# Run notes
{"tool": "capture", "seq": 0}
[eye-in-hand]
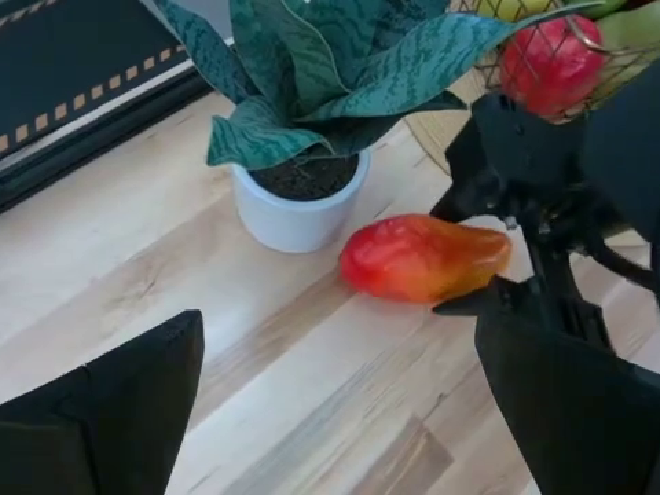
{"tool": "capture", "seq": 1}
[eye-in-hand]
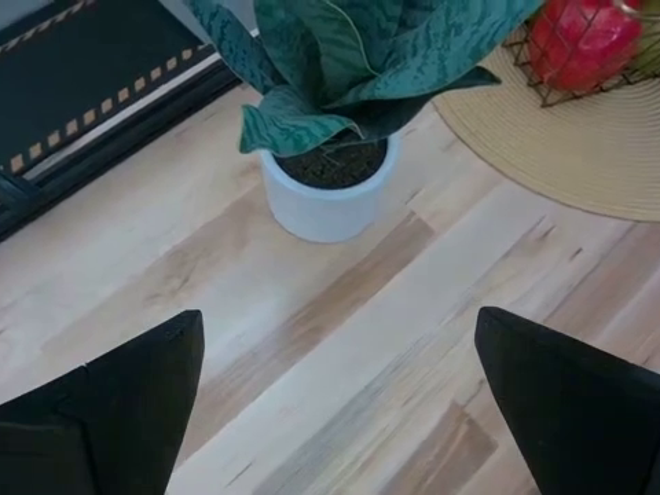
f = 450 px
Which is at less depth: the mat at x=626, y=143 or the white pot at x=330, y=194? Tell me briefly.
The white pot is nearer.

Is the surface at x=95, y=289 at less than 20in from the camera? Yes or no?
Yes.

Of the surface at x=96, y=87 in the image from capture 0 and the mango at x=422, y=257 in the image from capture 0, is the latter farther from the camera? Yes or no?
No.

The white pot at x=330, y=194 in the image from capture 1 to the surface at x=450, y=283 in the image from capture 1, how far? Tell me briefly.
It's about 5.0in.

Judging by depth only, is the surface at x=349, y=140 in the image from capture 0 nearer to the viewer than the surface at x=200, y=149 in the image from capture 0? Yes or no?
Yes.

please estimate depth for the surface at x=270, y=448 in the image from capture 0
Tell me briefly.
It's about 11.7in away.

